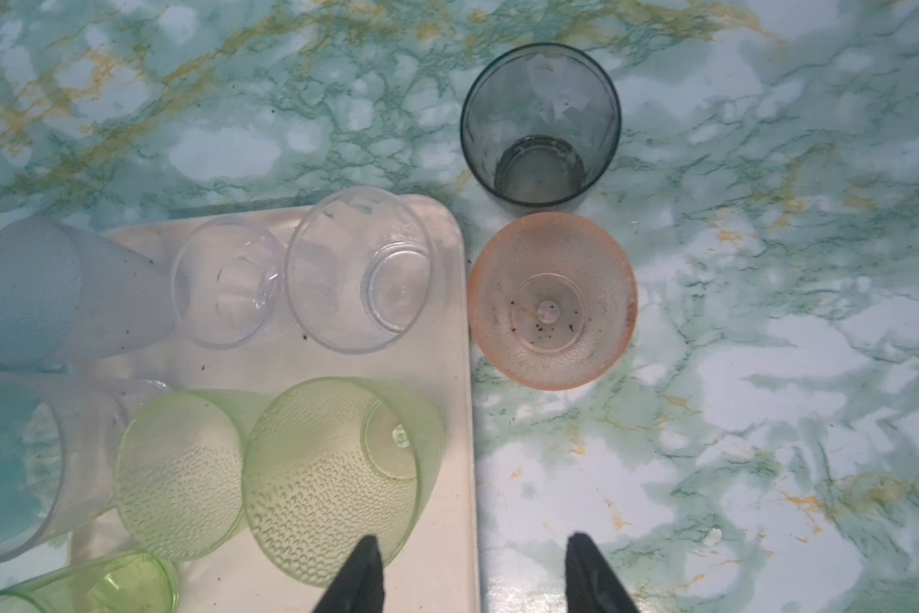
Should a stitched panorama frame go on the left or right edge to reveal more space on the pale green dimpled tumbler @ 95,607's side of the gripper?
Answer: Left.
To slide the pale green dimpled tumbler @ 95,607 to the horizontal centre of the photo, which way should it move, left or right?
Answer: Right.
